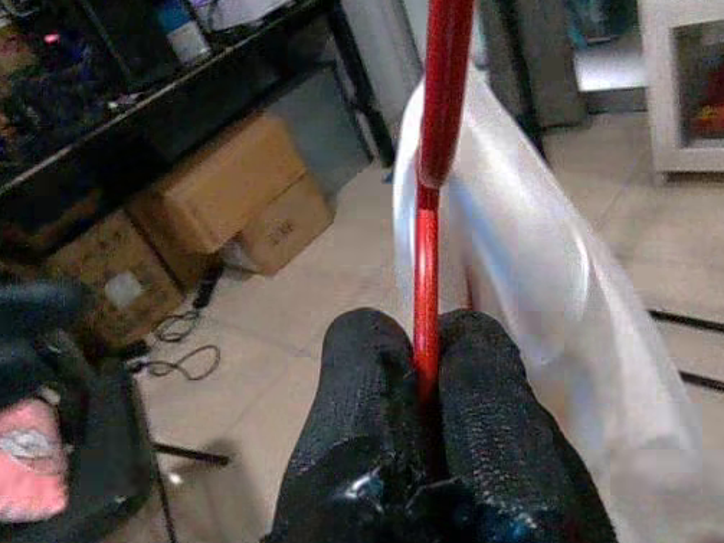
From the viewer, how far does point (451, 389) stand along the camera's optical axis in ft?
0.24

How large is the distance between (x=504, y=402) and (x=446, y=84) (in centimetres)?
4.1

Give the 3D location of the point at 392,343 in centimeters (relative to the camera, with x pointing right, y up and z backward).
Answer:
(0.4, -1.0, -8.3)

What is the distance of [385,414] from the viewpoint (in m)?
0.07

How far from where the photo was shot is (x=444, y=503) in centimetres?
6.0

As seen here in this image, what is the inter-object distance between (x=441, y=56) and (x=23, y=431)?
3.450 feet

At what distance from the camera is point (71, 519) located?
0.87m

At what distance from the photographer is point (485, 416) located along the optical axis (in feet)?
0.22

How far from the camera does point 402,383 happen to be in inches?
2.85

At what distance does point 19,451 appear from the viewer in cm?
90.2

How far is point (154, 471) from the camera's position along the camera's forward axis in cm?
91.8

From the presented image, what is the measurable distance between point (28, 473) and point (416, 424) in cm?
101.0

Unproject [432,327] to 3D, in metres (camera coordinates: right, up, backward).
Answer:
(0.010, -0.008, -0.083)

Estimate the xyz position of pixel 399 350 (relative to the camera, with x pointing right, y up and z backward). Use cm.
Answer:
(0.5, -1.1, -8.1)

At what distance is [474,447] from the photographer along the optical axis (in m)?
0.06
